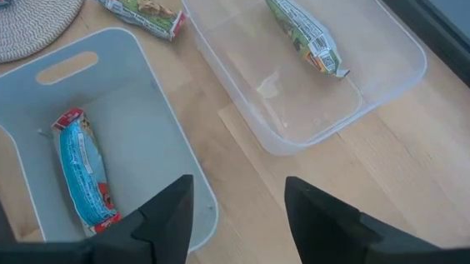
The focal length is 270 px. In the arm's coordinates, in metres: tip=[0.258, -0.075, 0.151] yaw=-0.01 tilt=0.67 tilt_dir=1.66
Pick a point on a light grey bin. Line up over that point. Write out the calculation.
Light grey bin: pixel (113, 88)
Spot straight below the gripper: (239, 216)
Gap right in the picture ≈ -0.134 m
Gap up in the picture ≈ 0.135 m
Picture right, in the arm's axes = (cos(yaw), sin(yaw)) = (cos(-0.01), sin(-0.01)) = (1.000, -0.010)
Picture up, in the arm's axes = (-sin(yaw), cos(yaw)) = (0.010, 1.000)
Move = gap right * picture right + gap up * picture up = -0.134 * (1.000, -0.010) + 0.135 * (0.010, 1.000) = (-0.133, 0.136) m
Target = tip + move = (0.258, -0.075) + (-0.133, 0.136) = (0.125, 0.061) m
Length of the move = sqrt((-0.133)^2 + 0.136^2) = 0.190 m
Lined up already (within 0.02 m)? 0.190 >= 0.02, so no
